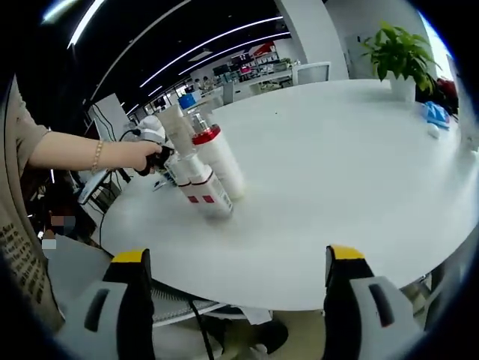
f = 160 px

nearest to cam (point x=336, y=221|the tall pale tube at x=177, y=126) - Point x=336, y=221.
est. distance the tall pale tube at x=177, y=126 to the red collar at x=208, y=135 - 58 millimeters.
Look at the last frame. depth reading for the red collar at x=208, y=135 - 206 millimeters.
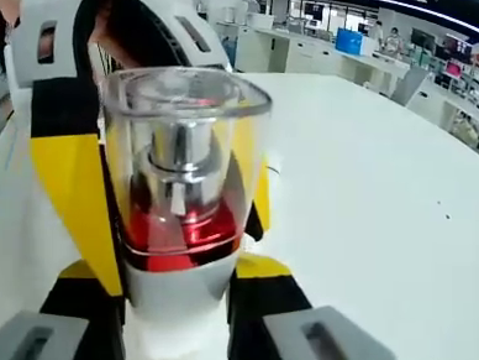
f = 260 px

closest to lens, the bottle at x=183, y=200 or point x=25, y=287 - The bottle at x=183, y=200.
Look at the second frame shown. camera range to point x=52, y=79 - 68 millimeters.
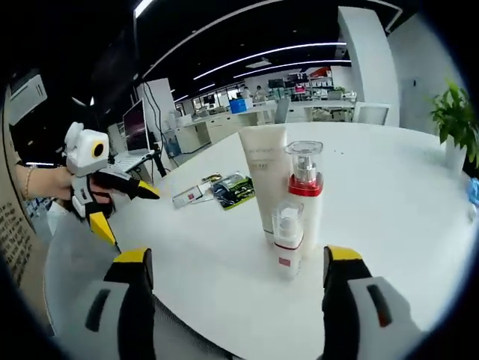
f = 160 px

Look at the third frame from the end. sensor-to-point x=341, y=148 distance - 264 millimeters.
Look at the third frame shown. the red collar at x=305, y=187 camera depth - 152 millimeters.
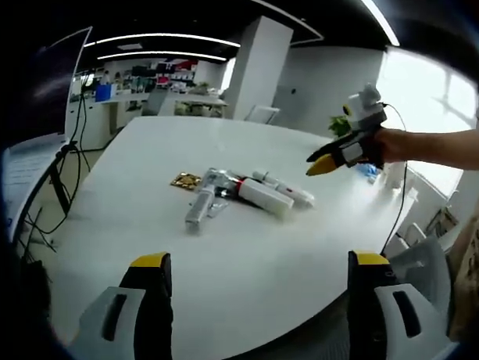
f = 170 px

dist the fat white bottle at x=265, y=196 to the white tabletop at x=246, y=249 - 126 millimeters.
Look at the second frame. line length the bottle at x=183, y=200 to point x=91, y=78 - 58 millimeters.
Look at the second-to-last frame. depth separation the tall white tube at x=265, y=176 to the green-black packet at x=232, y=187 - 251 millimeters.
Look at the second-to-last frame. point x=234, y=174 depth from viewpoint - 505 millimeters.
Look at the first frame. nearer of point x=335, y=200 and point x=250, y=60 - Point x=335, y=200.
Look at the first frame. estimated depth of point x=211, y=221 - 258 millimeters.
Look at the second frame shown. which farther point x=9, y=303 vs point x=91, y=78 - Point x=9, y=303.
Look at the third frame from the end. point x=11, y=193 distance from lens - 208 millimeters.
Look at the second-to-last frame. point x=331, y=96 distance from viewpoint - 3123 millimeters.
